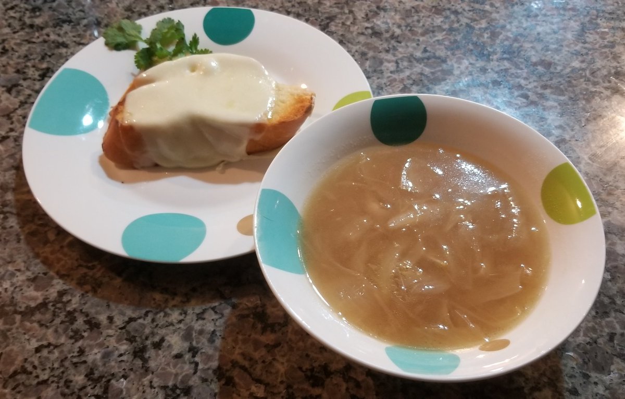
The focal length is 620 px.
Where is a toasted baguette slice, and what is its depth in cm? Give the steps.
Position in the image: (259, 135)
Edges: (102, 145), (310, 113)
Apparent span = √((310 − 102)² + (145 − 113)²) = 210 px
Actual span ≈ 13.0 cm
Distance from the camera = focal length × actual span ÷ apparent span = 620 × 13.0 ÷ 210 = 38.4 cm
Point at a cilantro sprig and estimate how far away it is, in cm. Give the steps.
Position in the image: (154, 43)
Edges: (103, 35), (210, 52)
Apparent span = √((210 − 103)² + (52 − 35)²) = 108 px
Actual span ≈ 7.5 cm
Distance from the camera = focal length × actual span ÷ apparent span = 620 × 7.5 ÷ 108 = 43.1 cm
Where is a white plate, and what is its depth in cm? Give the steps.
Position in the image: (162, 190)
Edges: (45, 210), (345, 52)
Apparent span = √((345 − 45)² + (210 − 52)²) = 339 px
Actual span ≈ 20.6 cm
Distance from the camera = focal length × actual span ÷ apparent span = 620 × 20.6 ÷ 339 = 37.7 cm
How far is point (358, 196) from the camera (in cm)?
30.5
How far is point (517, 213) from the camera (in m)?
0.294
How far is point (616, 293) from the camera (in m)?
0.317
